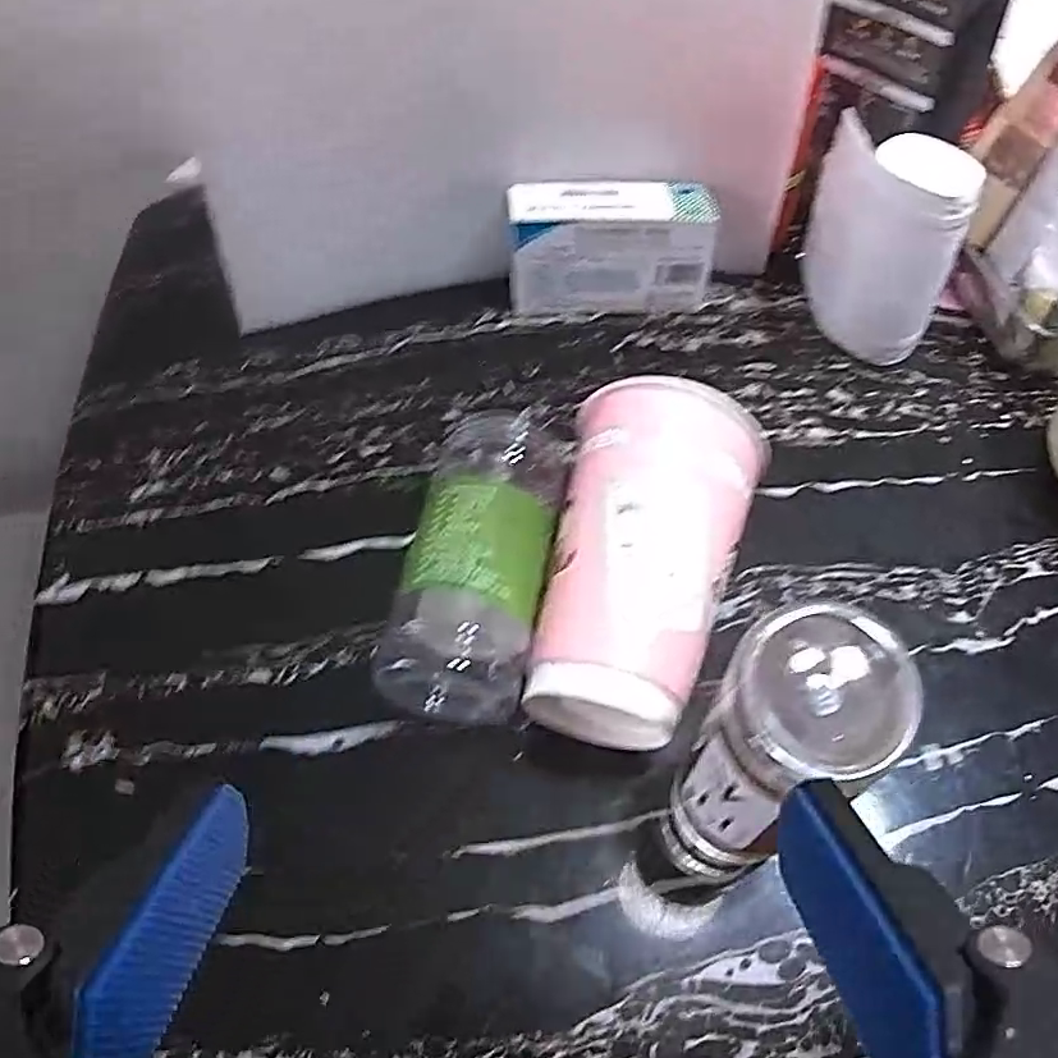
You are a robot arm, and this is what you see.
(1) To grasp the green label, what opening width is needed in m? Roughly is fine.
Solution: 0.05 m
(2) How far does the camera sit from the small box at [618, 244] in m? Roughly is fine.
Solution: 0.43 m
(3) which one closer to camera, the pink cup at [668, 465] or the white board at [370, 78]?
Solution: The pink cup
